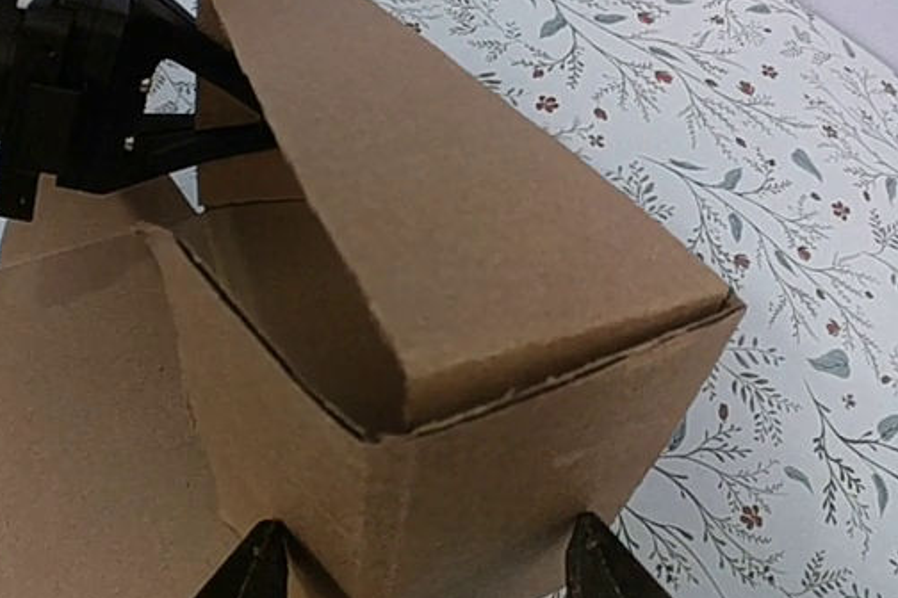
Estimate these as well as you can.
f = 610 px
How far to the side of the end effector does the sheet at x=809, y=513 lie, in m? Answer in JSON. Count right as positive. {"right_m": 0.219}
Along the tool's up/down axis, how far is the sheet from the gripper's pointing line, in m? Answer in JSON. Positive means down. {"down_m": 0.167}
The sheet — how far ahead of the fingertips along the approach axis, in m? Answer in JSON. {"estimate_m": 0.113}
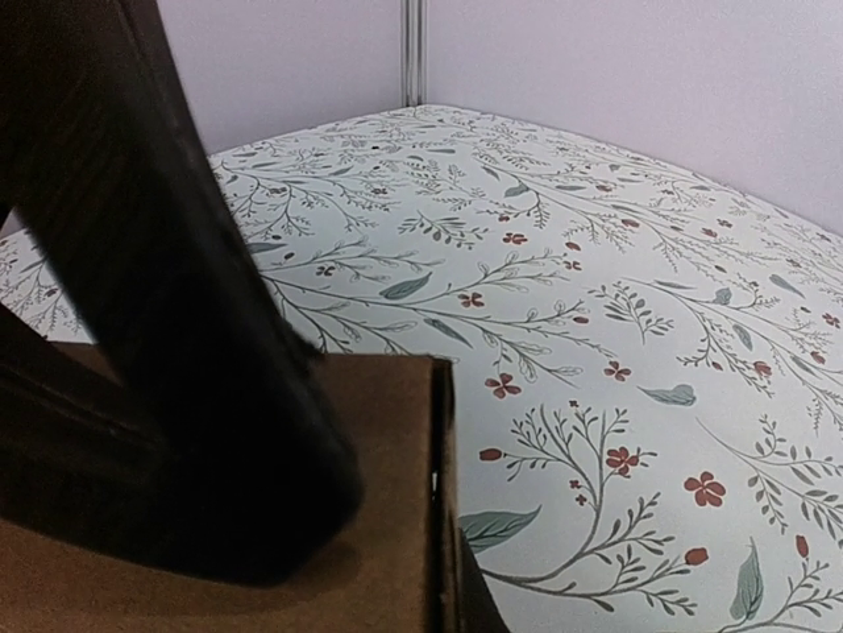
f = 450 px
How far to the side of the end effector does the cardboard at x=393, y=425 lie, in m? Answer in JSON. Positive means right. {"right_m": -0.005}
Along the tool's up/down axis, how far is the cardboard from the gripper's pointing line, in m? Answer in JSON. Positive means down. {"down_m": -0.052}
